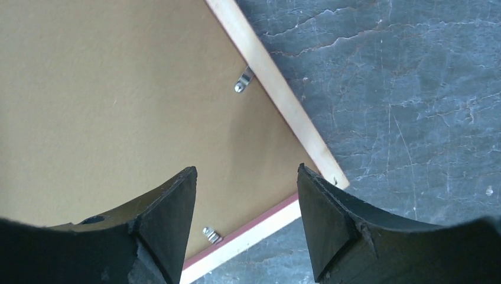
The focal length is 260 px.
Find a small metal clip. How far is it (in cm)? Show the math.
Pixel: (214, 238)
Edge pixels: (204, 227), (218, 241)
Apparent size = √((218 - 204)² + (241 - 227)²) = 20 px
Real size ≈ 1.8 cm
Distance = focal length × real size / apparent size = 260 × 1.8 / 20 = 23.4 cm
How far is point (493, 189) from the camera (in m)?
0.238
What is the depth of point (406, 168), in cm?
22.7
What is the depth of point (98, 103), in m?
0.199
